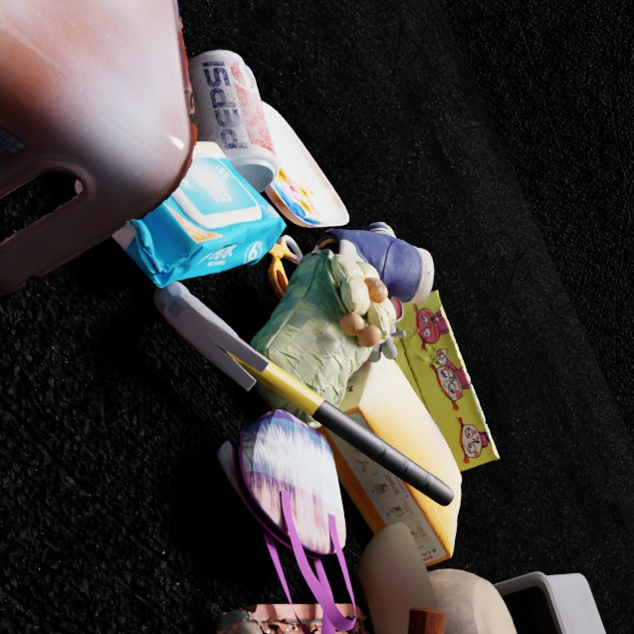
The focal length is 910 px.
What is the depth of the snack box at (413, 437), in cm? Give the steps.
Opposite edges: (347, 388), (451, 553)
Real size across the view ~ 20.6 cm
Size in the image = sqrt((451 - 347)**2 + (553 - 388)**2) = 195 px
Depth = focal length * real size / size in the image = 910 * 20.6 / 195 = 96.1 cm
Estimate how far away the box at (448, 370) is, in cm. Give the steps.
Opposite edges: (408, 303), (471, 469)
Real size across the view ~ 22.1 cm
Size in the image = sqrt((471 - 408)**2 + (469 - 303)**2) = 178 px
Depth = focal length * real size / size in the image = 910 * 22.1 / 178 = 113.0 cm
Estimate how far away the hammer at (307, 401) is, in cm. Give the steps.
Opposite edges: (156, 290), (442, 505)
Real size across the view ~ 30.0 cm
Size in the image = sqrt((442 - 156)**2 + (505 - 290)**2) = 358 px
Depth = focal length * real size / size in the image = 910 * 30.0 / 358 = 76.3 cm
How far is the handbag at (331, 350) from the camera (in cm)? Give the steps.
Opposite edges: (364, 261), (274, 409)
Real size across the view ~ 16.4 cm
Size in the image = sqrt((364 - 274)**2 + (409 - 261)**2) = 173 px
Depth = focal length * real size / size in the image = 910 * 16.4 / 173 = 86.3 cm
